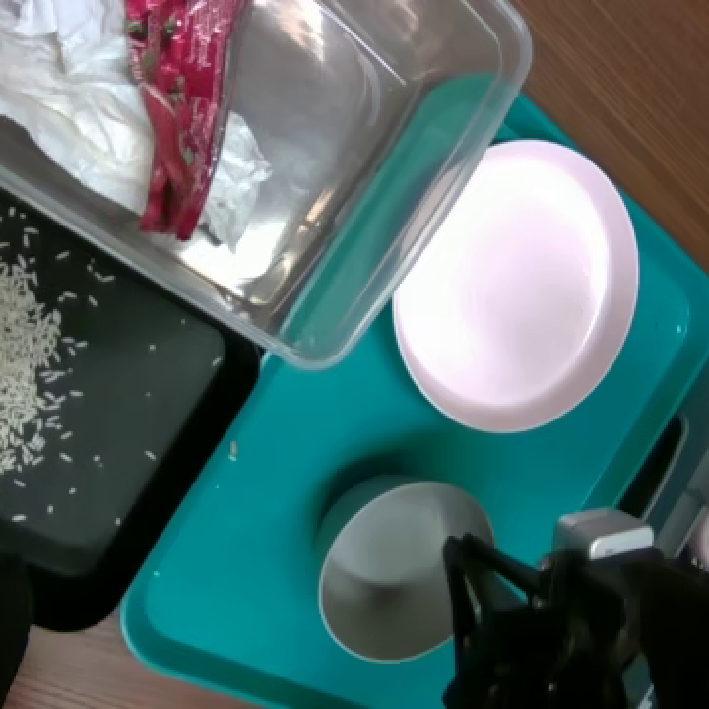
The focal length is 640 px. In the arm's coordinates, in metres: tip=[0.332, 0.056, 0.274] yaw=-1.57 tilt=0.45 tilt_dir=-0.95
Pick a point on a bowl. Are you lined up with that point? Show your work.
Bowl: at (518, 292)
Going straight down, the gripper lands at: (151, 318)
Error right in the image: about 0.235 m
Error up in the image: about 0.010 m
Image right, in the arm's axes = (cos(yaw), sin(yaw)) = (cos(-1.57), sin(-1.57)) = (0.001, -1.000)
Image up, in the arm's axes = (-sin(yaw), cos(yaw)) = (1.000, 0.001)
Move = error right * image right + error up * image up = 0.235 * (0.001, -1.000) + 0.010 * (1.000, 0.001) = (0.010, -0.235) m
Target = tip + move = (0.332, 0.056) + (0.010, -0.235) = (0.342, -0.179) m
Length of the move = sqrt(0.010^2 + (-0.235)^2) = 0.235 m
Lined up (within 0.02 m)? 0.235 >= 0.02, so no
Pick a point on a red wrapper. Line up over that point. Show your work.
Red wrapper: at (182, 30)
Going straight down, the gripper lands at: (151, 318)
Error right in the image: about 0.014 m
Error up in the image: about 0.137 m
Image right, in the arm's axes = (cos(yaw), sin(yaw)) = (cos(-1.57), sin(-1.57)) = (0.001, -1.000)
Image up, in the arm's axes = (-sin(yaw), cos(yaw)) = (1.000, 0.001)
Move = error right * image right + error up * image up = 0.014 * (0.001, -1.000) + 0.137 * (1.000, 0.001) = (0.137, -0.014) m
Target = tip + move = (0.332, 0.056) + (0.137, -0.014) = (0.469, 0.042) m
Length of the move = sqrt(0.137^2 + (-0.014)^2) = 0.138 m
Lined up before moving (within 0.02 m)? 0.138 >= 0.02, so no
